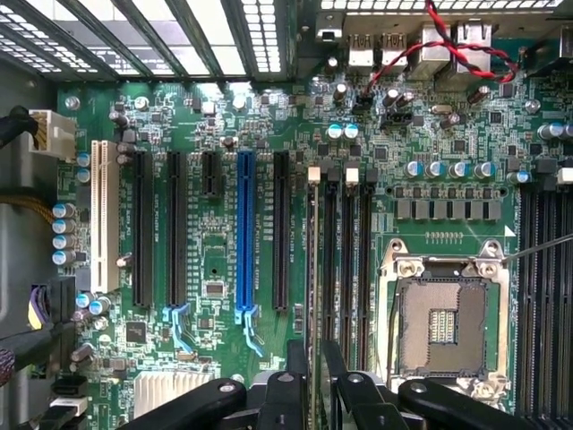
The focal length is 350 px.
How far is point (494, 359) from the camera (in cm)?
20.6
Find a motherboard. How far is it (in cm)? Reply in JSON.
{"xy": [245, 219], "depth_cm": 20.3}
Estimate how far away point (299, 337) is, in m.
0.209
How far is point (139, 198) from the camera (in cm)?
20.4
